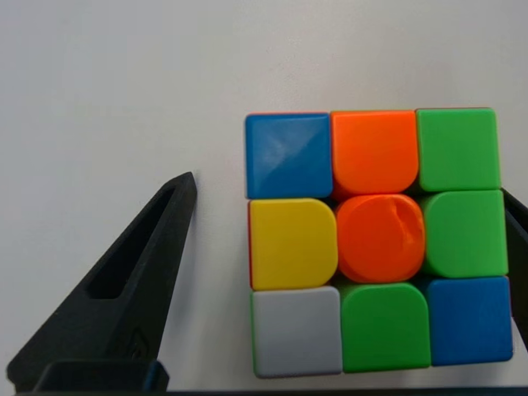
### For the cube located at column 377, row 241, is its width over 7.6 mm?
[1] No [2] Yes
2

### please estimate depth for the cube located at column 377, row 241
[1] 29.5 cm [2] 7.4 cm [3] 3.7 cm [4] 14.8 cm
2

